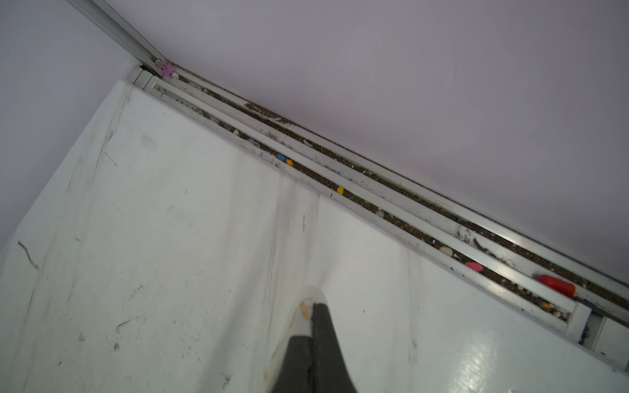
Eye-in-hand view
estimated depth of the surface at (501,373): 0.170 metres
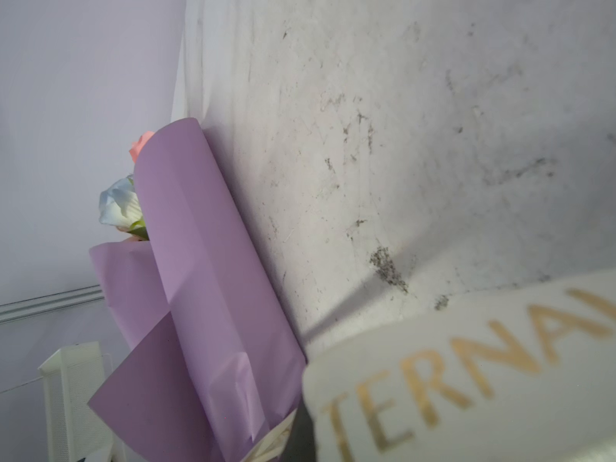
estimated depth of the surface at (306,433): 0.063 metres
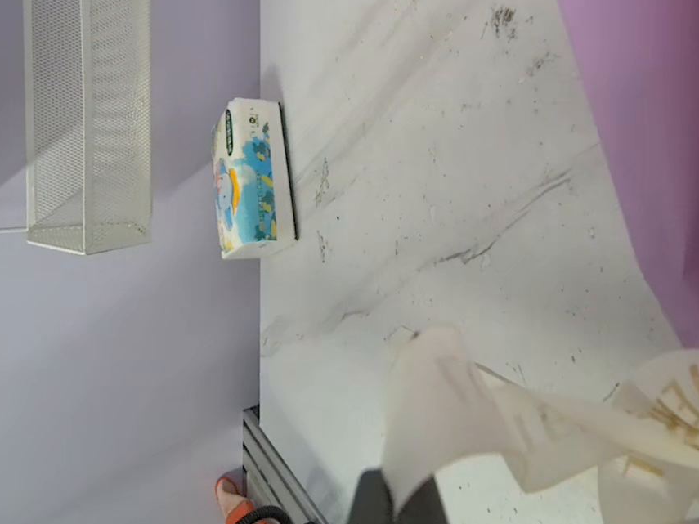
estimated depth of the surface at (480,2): 0.294 metres
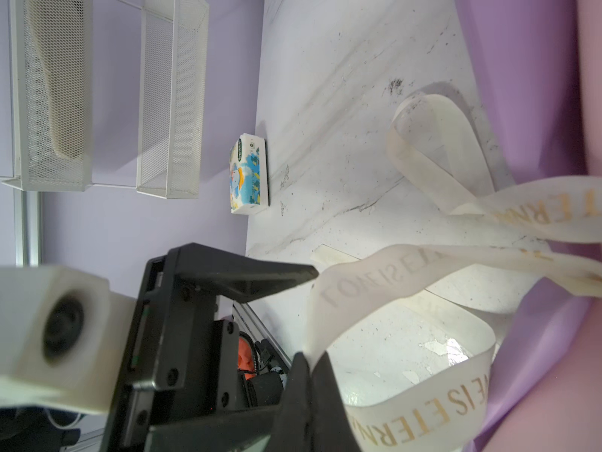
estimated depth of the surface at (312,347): 0.087 metres
